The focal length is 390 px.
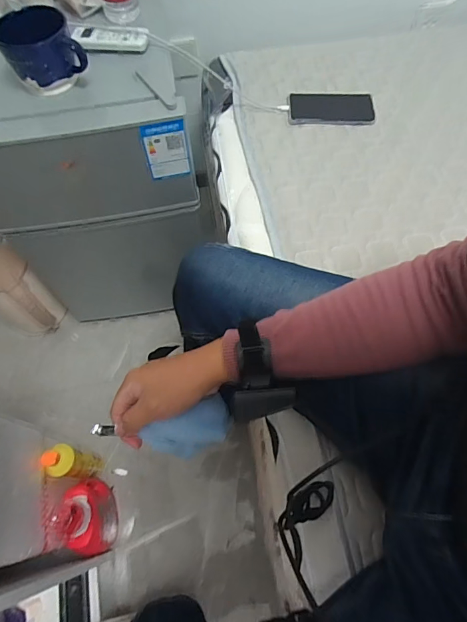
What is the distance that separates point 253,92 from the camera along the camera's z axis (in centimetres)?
76.8

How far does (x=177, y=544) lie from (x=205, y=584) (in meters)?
0.102

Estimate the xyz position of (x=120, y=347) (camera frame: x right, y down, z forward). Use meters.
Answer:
(-0.312, 0.100, 1.086)

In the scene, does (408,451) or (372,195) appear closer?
(408,451)

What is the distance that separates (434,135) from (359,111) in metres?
0.149

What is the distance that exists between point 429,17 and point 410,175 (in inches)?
20.85

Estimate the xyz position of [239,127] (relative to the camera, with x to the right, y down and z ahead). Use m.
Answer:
(0.012, -0.349, 0.733)

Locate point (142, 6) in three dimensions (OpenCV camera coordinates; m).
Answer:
(-0.205, -0.688, 0.856)

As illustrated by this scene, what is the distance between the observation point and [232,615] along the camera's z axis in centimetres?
85.3

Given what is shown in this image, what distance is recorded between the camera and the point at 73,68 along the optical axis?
0.568 m

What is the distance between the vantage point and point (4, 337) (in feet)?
3.509

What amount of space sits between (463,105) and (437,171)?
0.180m

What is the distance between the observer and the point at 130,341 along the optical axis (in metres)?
1.080

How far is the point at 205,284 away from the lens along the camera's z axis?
1.638 feet

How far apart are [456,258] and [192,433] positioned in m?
0.319

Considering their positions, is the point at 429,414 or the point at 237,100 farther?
the point at 237,100

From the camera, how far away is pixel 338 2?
35.25 inches

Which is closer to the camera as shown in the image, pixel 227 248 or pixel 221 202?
pixel 227 248

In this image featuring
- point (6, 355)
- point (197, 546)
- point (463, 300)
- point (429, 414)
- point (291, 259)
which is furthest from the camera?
point (6, 355)

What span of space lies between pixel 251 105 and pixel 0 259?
0.720m

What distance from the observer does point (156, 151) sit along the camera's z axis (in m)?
0.610

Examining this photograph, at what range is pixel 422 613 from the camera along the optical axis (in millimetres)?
378

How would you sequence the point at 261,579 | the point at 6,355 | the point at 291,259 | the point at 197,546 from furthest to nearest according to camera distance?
the point at 6,355 > the point at 197,546 > the point at 261,579 > the point at 291,259
